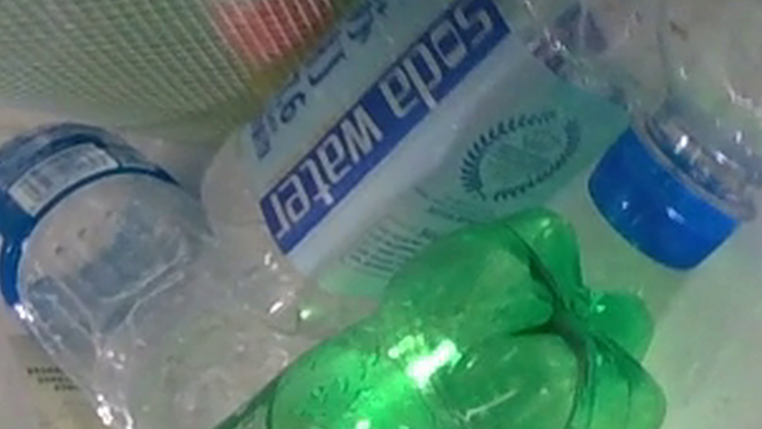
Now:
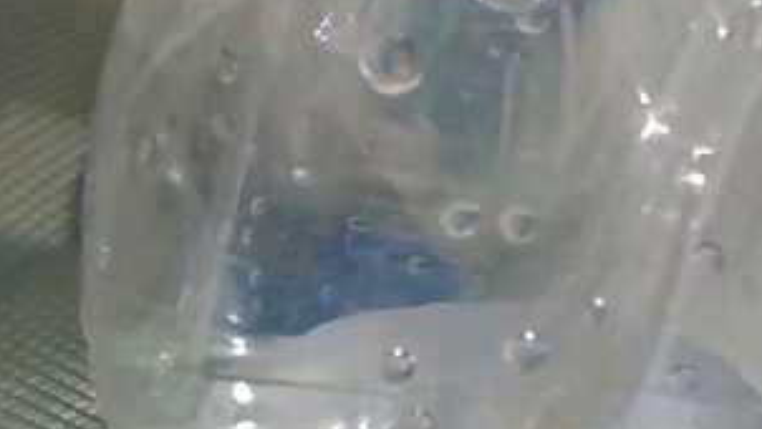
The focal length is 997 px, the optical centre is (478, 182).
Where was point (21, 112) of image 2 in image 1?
out of view
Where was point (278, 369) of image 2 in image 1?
out of view
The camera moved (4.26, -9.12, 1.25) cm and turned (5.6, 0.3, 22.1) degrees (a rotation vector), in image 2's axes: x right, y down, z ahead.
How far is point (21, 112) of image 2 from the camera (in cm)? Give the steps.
Same point in image 1: out of view, so can't triangulate
Depth by eye ≈ 21.9 cm
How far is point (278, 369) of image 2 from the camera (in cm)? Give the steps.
Same point in image 1: out of view, so can't triangulate
Depth by eye ≈ 6.7 cm
